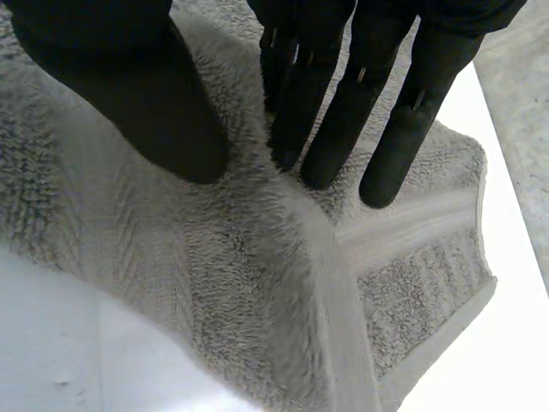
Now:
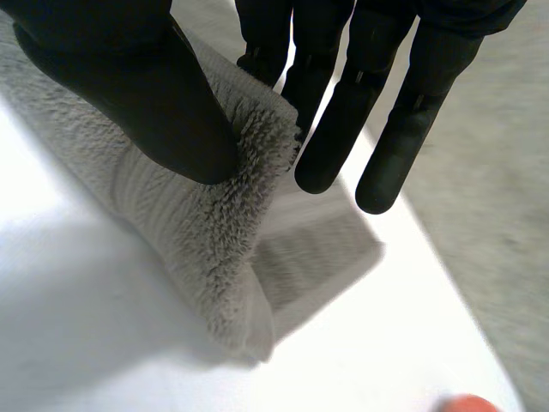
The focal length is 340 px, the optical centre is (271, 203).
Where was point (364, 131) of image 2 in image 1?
[493, 129]
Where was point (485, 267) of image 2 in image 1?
out of view
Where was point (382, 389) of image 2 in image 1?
out of view
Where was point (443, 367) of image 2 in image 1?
out of view
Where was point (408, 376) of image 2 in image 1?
out of view
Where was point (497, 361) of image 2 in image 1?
out of view
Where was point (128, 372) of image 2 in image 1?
out of view
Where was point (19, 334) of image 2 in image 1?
out of view
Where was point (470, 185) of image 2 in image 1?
out of view
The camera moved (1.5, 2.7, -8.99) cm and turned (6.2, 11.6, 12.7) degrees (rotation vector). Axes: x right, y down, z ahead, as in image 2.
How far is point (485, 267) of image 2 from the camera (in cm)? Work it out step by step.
Same point in image 1: out of view, so can't triangulate
Depth ≈ 54.9 cm
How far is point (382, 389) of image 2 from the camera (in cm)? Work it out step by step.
Same point in image 1: out of view, so can't triangulate
Depth ≈ 27.9 cm
